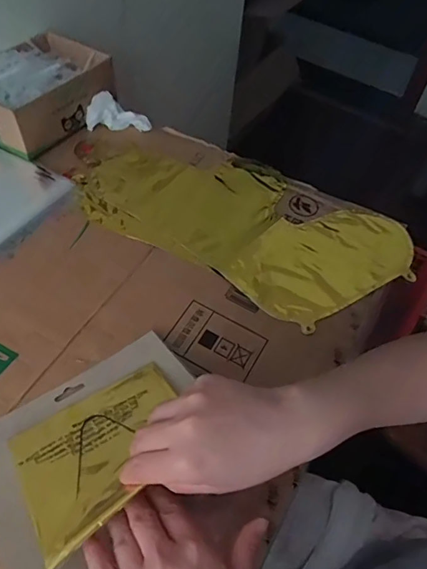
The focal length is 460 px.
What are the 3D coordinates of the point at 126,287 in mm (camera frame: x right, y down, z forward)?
(-94, 3, 497)

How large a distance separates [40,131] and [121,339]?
1.064 feet

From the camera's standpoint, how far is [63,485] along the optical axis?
33.2 cm

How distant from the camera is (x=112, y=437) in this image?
1.210 feet

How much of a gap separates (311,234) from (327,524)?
34.0cm

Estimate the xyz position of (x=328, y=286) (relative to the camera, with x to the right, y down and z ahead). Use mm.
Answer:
(135, 2, 550)

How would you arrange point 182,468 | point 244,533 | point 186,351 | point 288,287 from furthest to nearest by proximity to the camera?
point 288,287 → point 186,351 → point 244,533 → point 182,468

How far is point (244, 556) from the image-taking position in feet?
0.984

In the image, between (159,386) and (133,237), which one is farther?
(133,237)

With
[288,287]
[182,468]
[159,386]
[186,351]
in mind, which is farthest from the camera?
[288,287]

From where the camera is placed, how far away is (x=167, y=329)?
1.563 feet

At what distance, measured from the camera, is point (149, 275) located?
1.670 feet

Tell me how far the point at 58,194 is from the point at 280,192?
28.9 cm

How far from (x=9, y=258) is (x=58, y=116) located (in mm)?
224

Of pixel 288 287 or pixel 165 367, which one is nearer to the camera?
pixel 165 367

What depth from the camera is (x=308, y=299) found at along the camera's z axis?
0.526m

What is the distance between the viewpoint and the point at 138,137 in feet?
2.165

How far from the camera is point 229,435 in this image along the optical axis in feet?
0.943

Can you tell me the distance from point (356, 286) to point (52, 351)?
1.151 ft

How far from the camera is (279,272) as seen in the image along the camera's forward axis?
536 mm

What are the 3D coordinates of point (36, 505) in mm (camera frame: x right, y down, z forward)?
(-125, 155, 321)

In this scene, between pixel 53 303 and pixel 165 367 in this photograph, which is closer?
pixel 165 367

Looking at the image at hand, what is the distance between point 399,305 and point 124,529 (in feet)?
2.657
